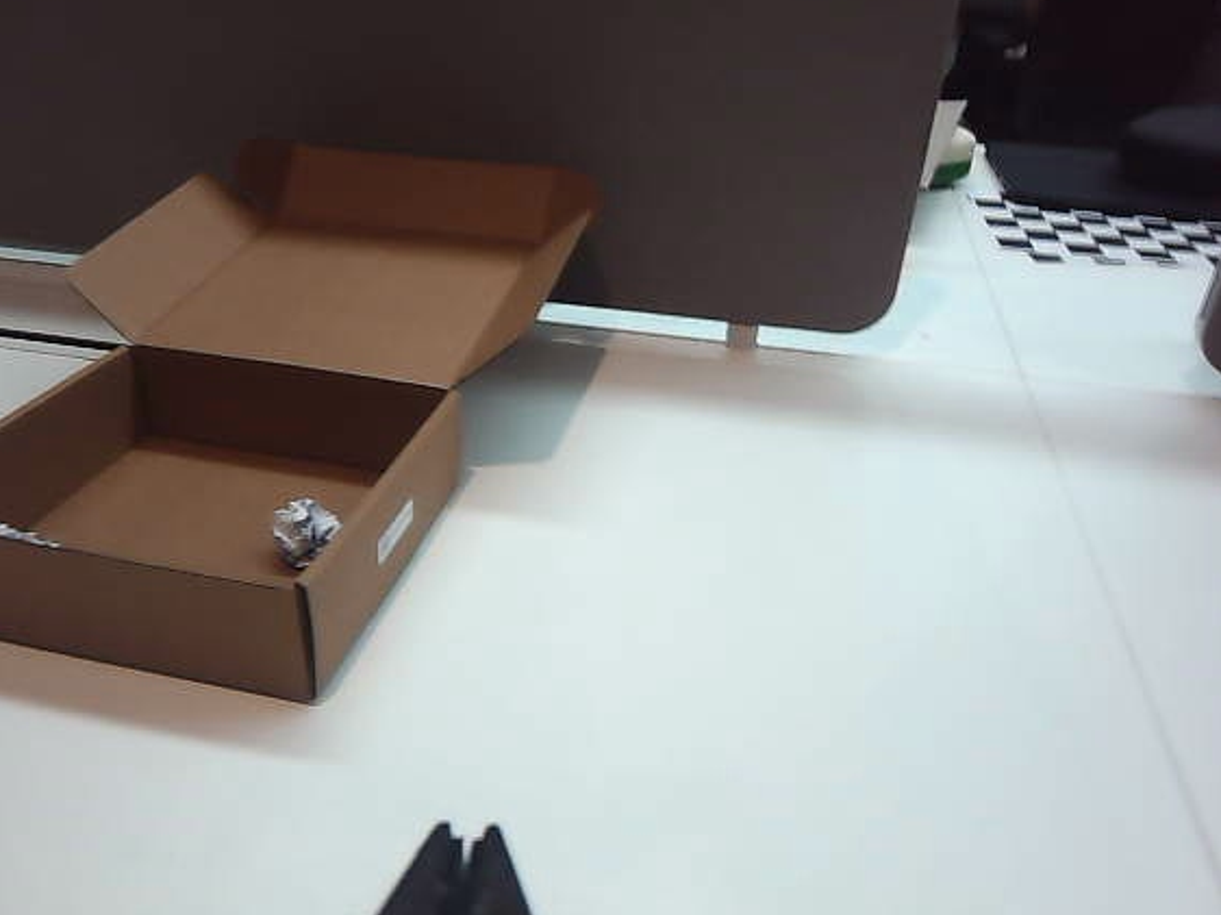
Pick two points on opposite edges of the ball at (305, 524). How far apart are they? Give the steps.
Real span ≈ 3.0 cm
Opposite edges: (278, 548), (324, 509)
Apparent span = √((324 − 278)² + (548 − 509)²) = 60 px
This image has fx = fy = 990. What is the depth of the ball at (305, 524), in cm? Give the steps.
Distance from the camera = focal length × real span ÷ apparent span = 990 × 3.0 ÷ 60 = 49.5 cm
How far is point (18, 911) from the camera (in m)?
0.331
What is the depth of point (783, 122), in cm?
65.2
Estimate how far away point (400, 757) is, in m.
0.394
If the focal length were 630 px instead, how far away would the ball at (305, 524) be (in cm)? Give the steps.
Distance from the camera = focal length × real span ÷ apparent span = 630 × 3.0 ÷ 60 = 31.5 cm
